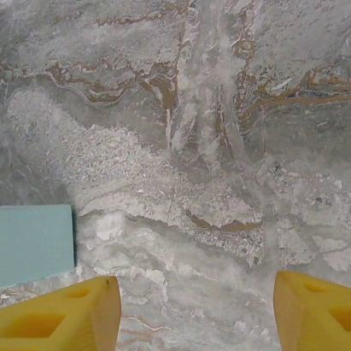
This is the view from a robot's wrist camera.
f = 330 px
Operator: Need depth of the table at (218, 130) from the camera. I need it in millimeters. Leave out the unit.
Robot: 165
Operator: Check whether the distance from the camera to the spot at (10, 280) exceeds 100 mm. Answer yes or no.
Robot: yes
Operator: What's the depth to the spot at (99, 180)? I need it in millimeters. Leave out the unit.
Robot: 209
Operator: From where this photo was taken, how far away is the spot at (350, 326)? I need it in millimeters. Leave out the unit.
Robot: 71
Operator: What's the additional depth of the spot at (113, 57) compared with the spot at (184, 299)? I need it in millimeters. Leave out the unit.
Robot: 43
